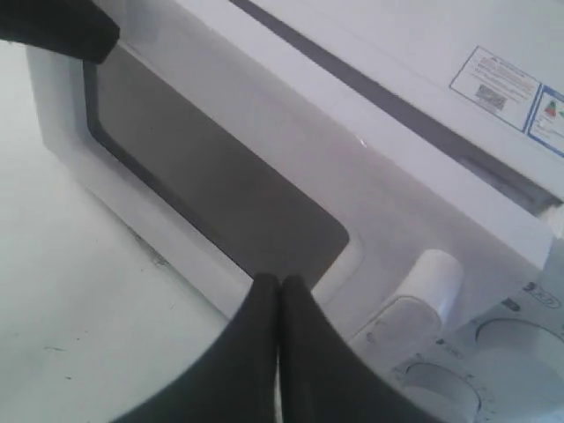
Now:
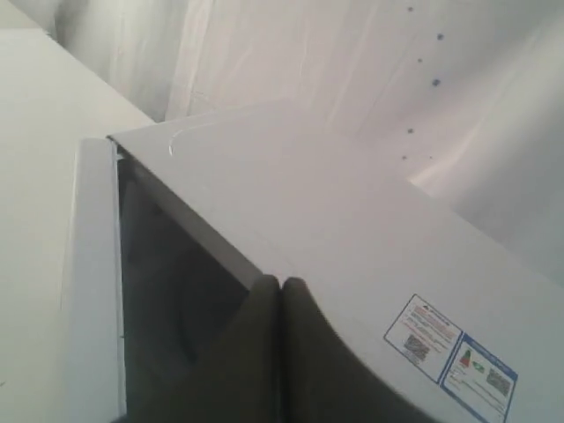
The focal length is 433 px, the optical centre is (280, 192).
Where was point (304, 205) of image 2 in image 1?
out of view
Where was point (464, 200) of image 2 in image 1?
out of view
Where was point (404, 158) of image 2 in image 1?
out of view
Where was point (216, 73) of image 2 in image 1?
out of view
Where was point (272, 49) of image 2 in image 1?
out of view
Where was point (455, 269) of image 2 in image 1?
[520, 25]
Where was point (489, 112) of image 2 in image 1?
out of view
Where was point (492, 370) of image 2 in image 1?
out of view
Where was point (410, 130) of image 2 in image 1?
out of view
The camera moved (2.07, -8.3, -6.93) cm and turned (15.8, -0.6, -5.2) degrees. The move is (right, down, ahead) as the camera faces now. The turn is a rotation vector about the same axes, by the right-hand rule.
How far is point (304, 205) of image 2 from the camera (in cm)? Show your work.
In image 1: out of view, so can't triangulate
Depth by eye ~ 39.6 cm
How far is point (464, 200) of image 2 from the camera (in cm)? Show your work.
In image 1: out of view, so can't triangulate
Depth by eye ~ 62.9 cm
